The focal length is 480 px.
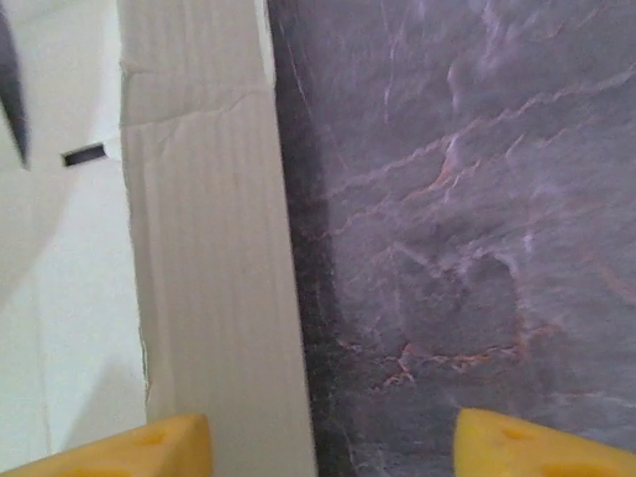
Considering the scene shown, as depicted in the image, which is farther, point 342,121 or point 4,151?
point 4,151

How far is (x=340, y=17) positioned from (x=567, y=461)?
12.3cm

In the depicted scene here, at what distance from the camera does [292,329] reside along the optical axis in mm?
119

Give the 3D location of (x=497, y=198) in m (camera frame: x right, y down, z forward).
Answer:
(0.047, -0.011, 0.126)

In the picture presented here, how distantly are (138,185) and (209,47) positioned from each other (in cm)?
3.9

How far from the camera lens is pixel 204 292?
0.361 feet

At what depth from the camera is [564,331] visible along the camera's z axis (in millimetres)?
120

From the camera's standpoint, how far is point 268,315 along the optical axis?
0.382ft

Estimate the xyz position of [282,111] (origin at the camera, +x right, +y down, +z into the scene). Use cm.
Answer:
(-1.1, -3.7, 14.4)

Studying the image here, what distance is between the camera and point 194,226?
112 millimetres

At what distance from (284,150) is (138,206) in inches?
1.97

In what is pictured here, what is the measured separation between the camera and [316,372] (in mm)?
137

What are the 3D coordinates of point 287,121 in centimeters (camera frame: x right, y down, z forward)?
(-0.9, -3.4, 14.3)

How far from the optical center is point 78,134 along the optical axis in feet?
0.529

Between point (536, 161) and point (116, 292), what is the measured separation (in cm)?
13.0

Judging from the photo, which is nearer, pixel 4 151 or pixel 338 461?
pixel 338 461

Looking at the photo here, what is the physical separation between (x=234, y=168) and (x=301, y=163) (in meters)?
0.028

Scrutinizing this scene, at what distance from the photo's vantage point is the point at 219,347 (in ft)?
0.359

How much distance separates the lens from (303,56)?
0.467ft

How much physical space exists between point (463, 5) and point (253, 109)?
64 millimetres

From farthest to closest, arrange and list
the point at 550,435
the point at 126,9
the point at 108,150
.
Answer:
the point at 108,150 → the point at 126,9 → the point at 550,435

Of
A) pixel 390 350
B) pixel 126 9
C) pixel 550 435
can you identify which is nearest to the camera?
pixel 550 435
